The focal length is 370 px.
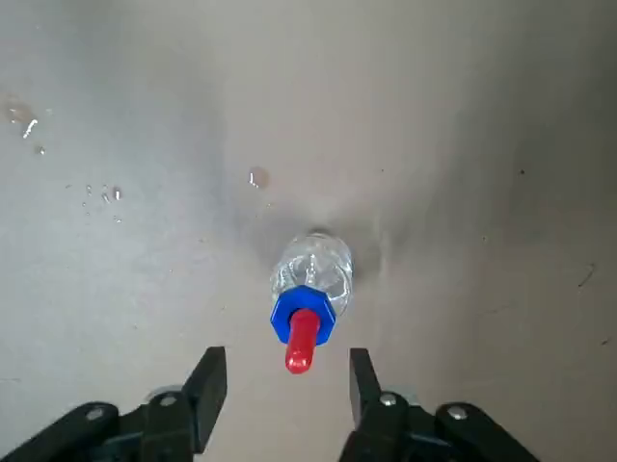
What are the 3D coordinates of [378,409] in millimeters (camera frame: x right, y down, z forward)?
(19, 48, 100)

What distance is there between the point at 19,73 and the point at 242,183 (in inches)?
8.01

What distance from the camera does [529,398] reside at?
31.4 centimetres

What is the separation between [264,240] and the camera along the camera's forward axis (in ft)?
1.01

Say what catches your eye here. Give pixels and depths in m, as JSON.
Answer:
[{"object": "blue collar", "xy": [313, 297], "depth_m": 0.203}]

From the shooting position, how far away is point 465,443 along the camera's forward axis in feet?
0.29

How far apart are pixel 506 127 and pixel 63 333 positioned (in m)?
0.43

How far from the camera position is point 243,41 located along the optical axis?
277mm

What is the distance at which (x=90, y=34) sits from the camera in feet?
0.95

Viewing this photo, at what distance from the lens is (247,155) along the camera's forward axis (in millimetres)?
295

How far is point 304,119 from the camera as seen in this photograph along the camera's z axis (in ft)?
0.93

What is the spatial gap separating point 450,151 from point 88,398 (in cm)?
40.8

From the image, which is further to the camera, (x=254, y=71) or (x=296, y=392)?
(x=296, y=392)

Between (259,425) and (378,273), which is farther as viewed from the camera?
(259,425)

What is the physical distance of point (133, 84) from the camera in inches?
11.56

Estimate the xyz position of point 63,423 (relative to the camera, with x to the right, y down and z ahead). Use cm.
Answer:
(-6.5, 5.0, 9.7)

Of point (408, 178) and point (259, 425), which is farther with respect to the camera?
point (259, 425)
